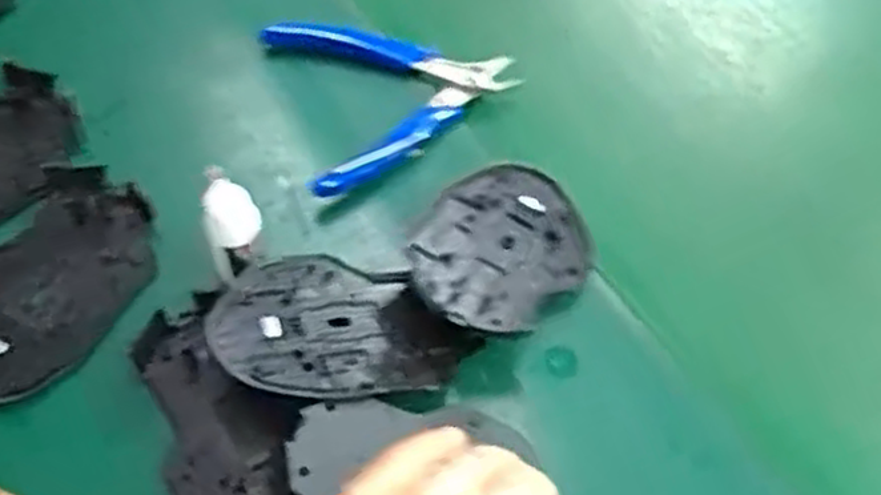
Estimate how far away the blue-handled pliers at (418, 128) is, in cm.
48.5
